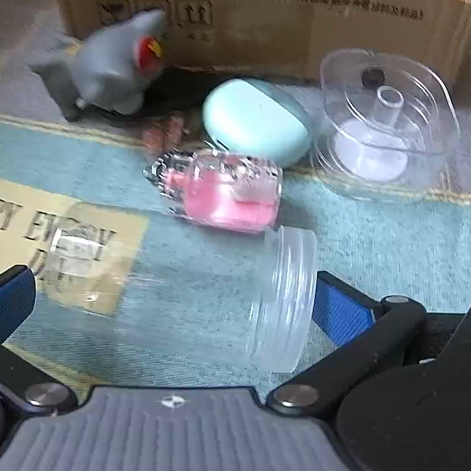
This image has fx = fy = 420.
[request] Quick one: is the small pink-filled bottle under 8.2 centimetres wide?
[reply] Yes
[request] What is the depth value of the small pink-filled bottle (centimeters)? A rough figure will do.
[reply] 18 centimetres
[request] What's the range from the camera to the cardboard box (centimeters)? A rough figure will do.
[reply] 22 centimetres
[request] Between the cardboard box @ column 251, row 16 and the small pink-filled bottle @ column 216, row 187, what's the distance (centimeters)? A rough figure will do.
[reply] 10 centimetres
